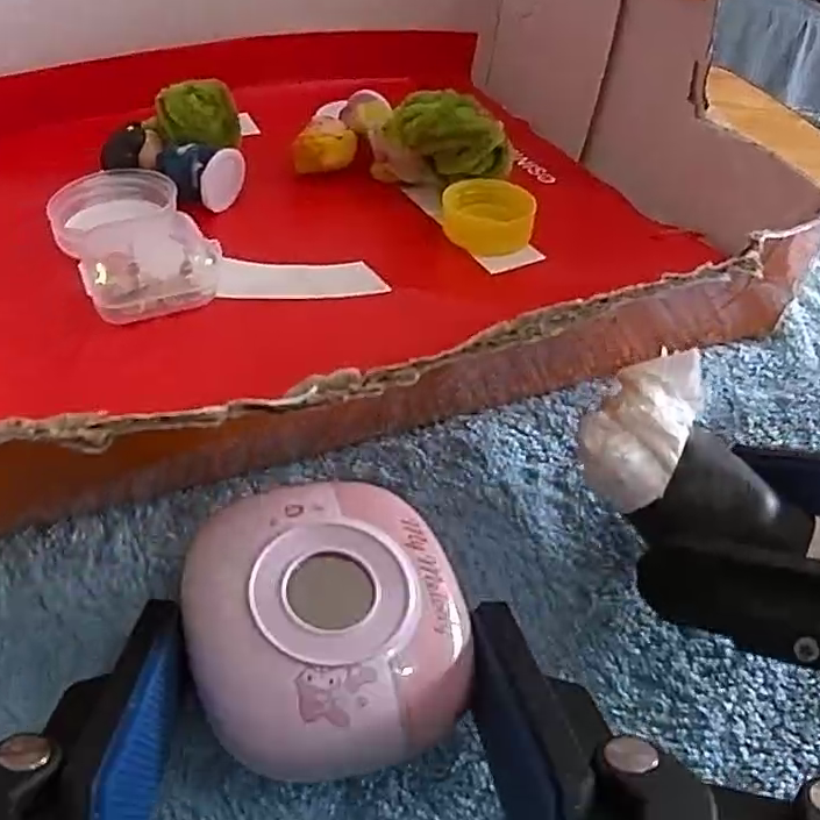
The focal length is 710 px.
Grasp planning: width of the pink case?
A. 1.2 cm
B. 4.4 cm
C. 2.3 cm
B
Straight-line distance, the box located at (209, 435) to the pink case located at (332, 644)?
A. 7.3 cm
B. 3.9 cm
B
